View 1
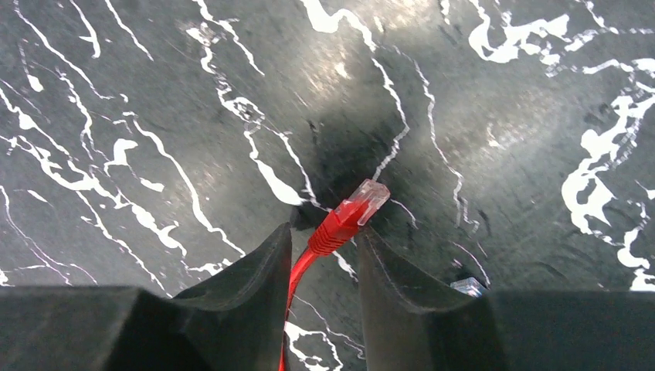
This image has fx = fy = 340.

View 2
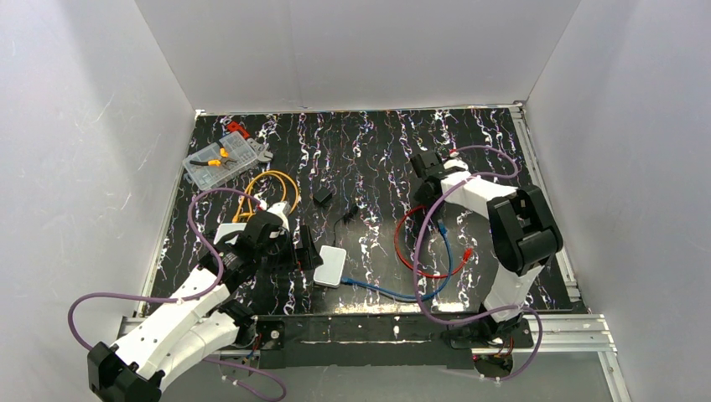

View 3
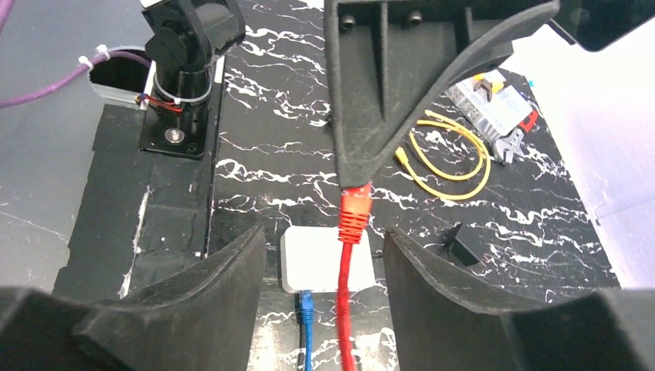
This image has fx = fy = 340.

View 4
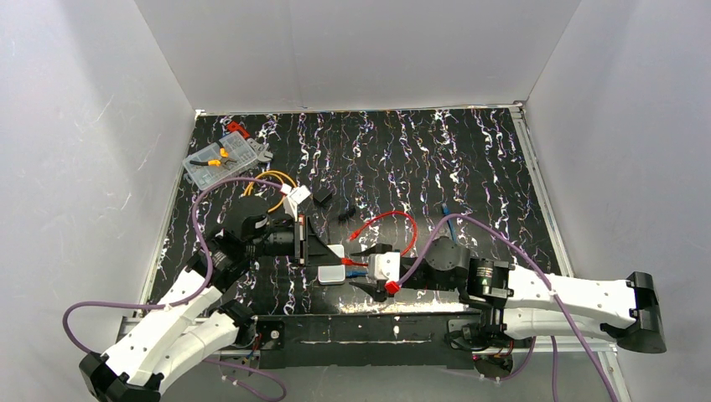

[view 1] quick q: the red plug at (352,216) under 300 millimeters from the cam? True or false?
True.
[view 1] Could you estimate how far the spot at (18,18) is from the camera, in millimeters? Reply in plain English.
In camera coordinates, the spot at (18,18) has a depth of 143 millimeters.
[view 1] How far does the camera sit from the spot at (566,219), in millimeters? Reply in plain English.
The spot at (566,219) lies at roughly 136 millimeters from the camera.
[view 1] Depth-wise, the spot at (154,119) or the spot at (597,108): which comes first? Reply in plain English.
Comparing the spot at (154,119) with the spot at (597,108), the nearer to the camera is the spot at (597,108).
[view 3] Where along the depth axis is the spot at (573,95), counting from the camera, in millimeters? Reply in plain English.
The estimated depth of the spot at (573,95) from the camera is 733 millimeters.
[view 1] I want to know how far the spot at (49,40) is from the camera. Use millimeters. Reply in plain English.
From the lens, the spot at (49,40) is about 144 millimeters away.
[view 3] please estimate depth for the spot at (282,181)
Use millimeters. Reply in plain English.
The distance between the lens and the spot at (282,181) is 423 millimeters.
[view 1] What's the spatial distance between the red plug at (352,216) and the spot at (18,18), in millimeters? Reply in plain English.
The red plug at (352,216) and the spot at (18,18) are 166 millimeters apart.
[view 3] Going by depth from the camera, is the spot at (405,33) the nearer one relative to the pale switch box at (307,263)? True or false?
True.
